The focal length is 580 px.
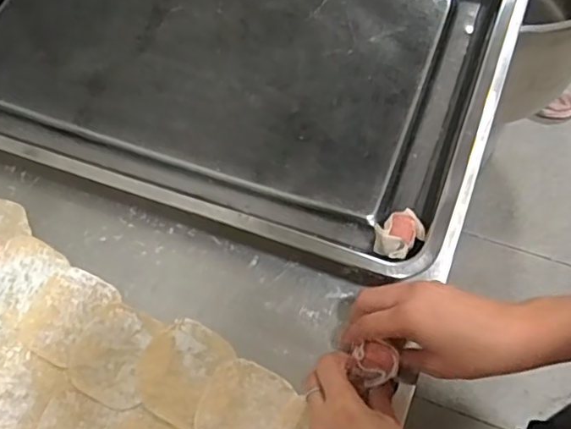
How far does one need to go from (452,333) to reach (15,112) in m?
0.47

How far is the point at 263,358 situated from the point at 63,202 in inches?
9.58

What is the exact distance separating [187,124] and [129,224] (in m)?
0.12

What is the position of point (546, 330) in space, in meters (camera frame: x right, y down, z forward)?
(0.166, 0.074, 0.370)

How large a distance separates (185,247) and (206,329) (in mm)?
79

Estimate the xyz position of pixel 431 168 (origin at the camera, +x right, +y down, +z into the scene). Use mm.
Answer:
(133, -41, 528)

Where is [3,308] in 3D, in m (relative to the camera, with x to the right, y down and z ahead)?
(-0.245, 0.082, 0.497)

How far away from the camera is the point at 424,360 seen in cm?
40.9

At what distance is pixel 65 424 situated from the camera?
0.46 meters

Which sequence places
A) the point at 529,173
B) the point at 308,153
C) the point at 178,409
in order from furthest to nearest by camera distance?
the point at 529,173, the point at 308,153, the point at 178,409

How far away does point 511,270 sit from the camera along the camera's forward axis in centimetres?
130.8

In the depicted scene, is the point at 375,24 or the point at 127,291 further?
the point at 375,24

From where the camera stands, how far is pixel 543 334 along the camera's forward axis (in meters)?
0.37

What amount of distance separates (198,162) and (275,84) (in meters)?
0.11

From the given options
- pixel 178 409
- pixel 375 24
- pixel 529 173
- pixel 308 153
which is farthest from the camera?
pixel 529 173

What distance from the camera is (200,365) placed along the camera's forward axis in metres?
0.47

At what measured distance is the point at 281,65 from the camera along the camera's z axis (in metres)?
0.59

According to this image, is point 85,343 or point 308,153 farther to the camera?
point 308,153

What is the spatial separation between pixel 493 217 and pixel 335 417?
1061 millimetres

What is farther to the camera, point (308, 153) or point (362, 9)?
point (362, 9)

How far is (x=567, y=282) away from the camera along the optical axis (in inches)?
51.00

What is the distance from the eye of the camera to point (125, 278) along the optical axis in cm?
50.4

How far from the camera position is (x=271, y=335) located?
47.8 centimetres
